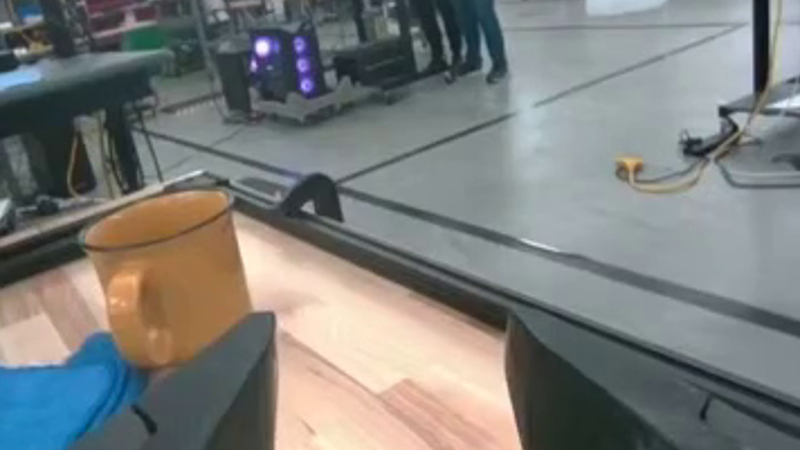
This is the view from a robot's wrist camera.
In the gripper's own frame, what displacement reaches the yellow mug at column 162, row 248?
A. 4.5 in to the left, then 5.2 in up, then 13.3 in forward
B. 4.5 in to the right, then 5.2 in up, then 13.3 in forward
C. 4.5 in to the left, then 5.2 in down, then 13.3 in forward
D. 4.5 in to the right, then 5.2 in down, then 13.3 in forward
C.

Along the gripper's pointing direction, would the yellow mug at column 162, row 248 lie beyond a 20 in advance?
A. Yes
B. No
B.

